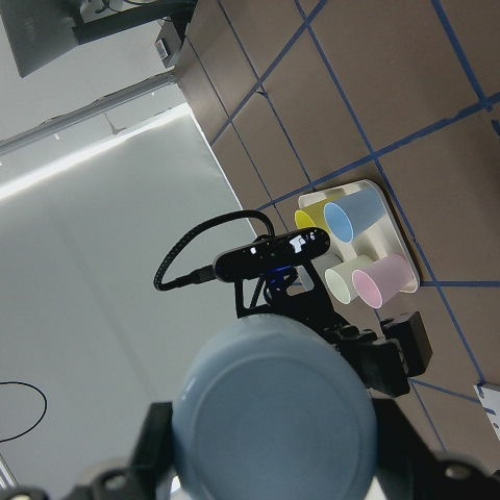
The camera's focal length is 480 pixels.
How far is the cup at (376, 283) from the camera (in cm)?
85.2
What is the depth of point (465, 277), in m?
0.740
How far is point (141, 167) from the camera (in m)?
2.518
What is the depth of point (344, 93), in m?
0.781
